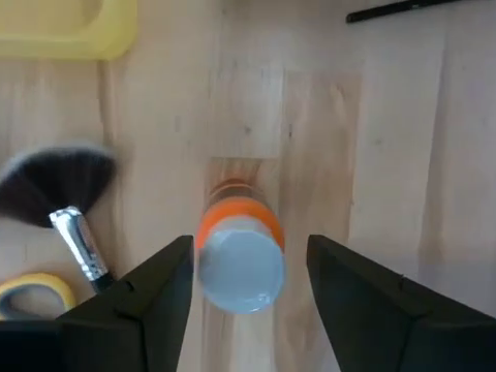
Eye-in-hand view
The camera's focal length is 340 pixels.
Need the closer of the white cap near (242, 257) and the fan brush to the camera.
The white cap.
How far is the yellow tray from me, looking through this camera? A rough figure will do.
Around 18 cm.
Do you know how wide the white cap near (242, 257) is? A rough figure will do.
Around 2 cm.
